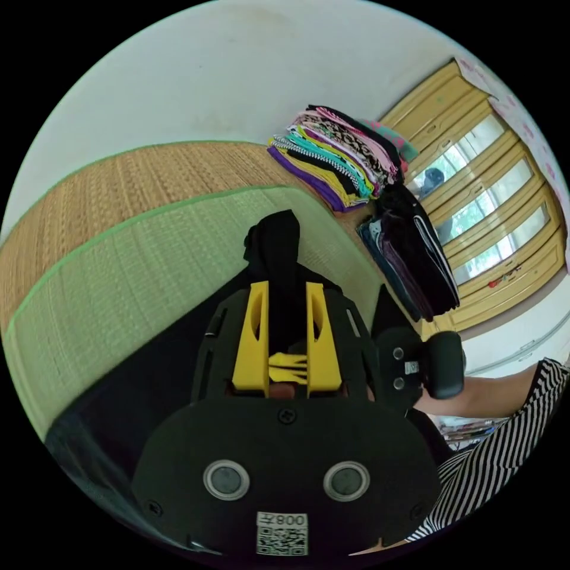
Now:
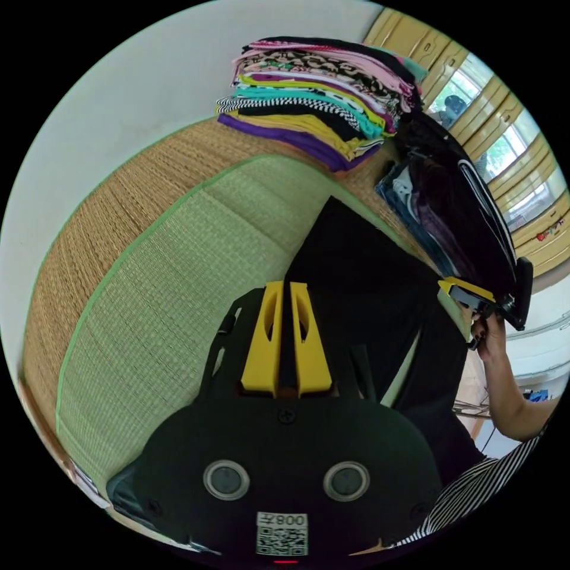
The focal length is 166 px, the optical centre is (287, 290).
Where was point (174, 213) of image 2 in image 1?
[243, 194]
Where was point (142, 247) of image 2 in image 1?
[218, 202]
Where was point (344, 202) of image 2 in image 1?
[338, 231]
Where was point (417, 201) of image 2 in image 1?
[382, 238]
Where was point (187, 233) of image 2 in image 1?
[253, 210]
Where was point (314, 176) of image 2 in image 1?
[322, 211]
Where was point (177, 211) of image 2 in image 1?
[244, 194]
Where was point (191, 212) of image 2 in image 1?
[254, 199]
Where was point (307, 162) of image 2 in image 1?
[319, 201]
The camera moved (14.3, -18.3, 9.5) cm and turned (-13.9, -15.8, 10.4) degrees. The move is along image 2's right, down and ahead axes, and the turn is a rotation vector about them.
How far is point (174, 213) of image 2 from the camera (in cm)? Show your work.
Match in image 1: (243, 194)
Lens distortion: too large to triangulate
Estimated depth ≈ 25.0 cm
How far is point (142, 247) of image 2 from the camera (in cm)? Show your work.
Match in image 1: (218, 202)
Lens distortion: too large to triangulate
Estimated depth ≈ 22.0 cm
